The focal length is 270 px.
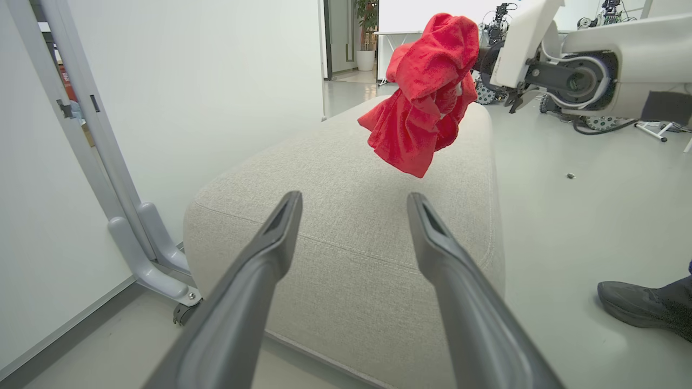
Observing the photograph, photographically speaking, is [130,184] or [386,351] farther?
[130,184]

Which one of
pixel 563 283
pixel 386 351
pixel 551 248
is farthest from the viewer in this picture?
pixel 551 248

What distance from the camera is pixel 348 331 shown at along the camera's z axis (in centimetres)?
36.2

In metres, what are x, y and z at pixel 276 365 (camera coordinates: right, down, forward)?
(-0.140, 0.362, 0.520)

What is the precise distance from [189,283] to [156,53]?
0.56 m

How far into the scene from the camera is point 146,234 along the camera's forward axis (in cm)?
64.6

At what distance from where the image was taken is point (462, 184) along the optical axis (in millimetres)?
454

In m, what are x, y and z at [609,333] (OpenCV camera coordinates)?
(0.593, 0.333, 0.555)

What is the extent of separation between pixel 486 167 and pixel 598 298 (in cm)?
49.9

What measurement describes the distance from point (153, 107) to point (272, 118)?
463 millimetres

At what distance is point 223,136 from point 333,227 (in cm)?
62.6

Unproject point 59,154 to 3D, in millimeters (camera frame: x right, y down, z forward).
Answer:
(-546, -60, 470)

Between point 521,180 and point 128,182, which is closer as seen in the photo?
point 128,182

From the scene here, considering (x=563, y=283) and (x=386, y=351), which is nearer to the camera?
(x=386, y=351)

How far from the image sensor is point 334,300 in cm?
35.2

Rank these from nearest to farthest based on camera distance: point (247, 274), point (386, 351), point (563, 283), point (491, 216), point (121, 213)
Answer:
point (247, 274)
point (386, 351)
point (491, 216)
point (121, 213)
point (563, 283)

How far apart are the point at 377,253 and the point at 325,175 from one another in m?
0.19

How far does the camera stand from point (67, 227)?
49.8 centimetres

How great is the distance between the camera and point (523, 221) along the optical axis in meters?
0.94

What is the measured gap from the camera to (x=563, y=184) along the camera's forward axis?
1.19 metres

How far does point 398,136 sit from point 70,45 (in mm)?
630

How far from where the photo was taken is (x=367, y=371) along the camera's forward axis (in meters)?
0.39

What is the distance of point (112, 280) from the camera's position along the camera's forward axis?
1.938ft
